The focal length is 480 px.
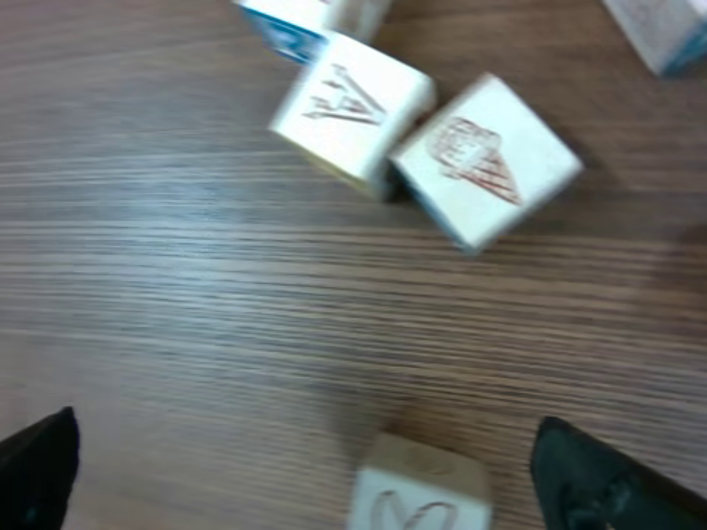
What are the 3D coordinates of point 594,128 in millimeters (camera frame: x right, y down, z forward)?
(66, -38, 139)

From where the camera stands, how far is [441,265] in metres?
0.145

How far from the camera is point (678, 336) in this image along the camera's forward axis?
13.2cm

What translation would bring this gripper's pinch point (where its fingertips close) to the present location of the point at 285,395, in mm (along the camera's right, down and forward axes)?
(-12, 8, 59)

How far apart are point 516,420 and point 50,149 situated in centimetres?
19.4

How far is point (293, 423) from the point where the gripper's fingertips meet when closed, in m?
0.061

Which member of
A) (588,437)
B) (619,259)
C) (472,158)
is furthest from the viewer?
(619,259)

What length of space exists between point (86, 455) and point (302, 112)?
0.147 m

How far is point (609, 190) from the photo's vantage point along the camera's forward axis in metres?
0.137

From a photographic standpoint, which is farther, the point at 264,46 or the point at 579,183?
the point at 264,46

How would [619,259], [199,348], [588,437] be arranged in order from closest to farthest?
[588,437] → [619,259] → [199,348]

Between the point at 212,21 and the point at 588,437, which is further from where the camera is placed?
the point at 212,21

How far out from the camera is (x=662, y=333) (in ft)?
0.435

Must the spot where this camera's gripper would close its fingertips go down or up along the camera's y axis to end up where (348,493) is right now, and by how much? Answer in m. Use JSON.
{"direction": "down", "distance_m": 0.036}

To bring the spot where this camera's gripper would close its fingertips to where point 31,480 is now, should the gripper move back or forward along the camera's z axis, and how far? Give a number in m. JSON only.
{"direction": "back", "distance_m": 0.020}

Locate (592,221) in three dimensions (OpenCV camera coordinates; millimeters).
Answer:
(65, -12, 137)

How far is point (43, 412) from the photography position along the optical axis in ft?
0.569

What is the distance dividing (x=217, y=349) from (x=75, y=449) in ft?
0.229

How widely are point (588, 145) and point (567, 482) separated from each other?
9.2 cm

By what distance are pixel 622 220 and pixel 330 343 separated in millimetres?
89

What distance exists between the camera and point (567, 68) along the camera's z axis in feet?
0.462

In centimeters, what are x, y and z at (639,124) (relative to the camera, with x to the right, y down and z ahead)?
(7.7, -3.8, 13.6)

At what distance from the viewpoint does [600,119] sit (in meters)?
0.138

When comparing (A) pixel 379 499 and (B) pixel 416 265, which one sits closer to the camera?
(A) pixel 379 499

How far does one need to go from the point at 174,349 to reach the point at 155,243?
0.039 m

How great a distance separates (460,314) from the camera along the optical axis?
5.64 inches

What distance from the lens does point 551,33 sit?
142mm
